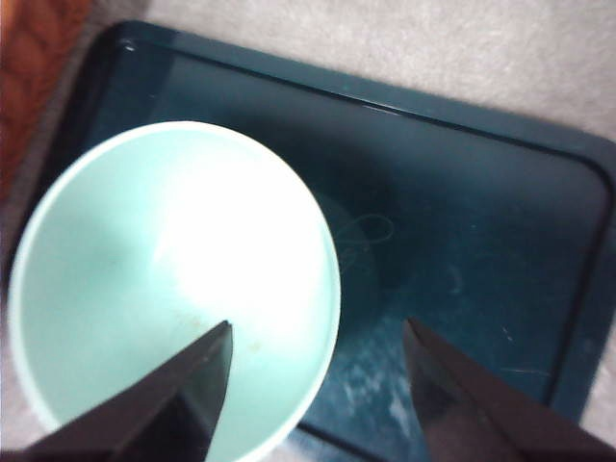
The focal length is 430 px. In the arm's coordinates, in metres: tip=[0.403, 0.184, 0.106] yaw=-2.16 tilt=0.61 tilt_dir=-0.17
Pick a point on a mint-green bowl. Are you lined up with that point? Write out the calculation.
Mint-green bowl: at (178, 228)
Where the gripper would land if lowered straight down: (327, 332)
Offset right in the picture: about -0.079 m
Offset up in the picture: about 0.042 m
Picture right, in the arm's axes = (cos(yaw), sin(yaw)) = (cos(-2.16), sin(-2.16)) = (-0.556, -0.831)
Picture up, in the arm's axes = (-sin(yaw), cos(yaw)) = (0.831, -0.556)
Move = offset right * picture right + offset up * picture up = -0.079 * (-0.556, -0.831) + 0.042 * (0.831, -0.556) = (0.079, 0.042) m
Target = tip + move = (0.403, 0.184) + (0.079, 0.042) = (0.482, 0.226) m
Distance to move = sqrt(0.079^2 + 0.042^2) = 0.089 m
Lined up (within 0.02 m)? 0.089 >= 0.02, so no
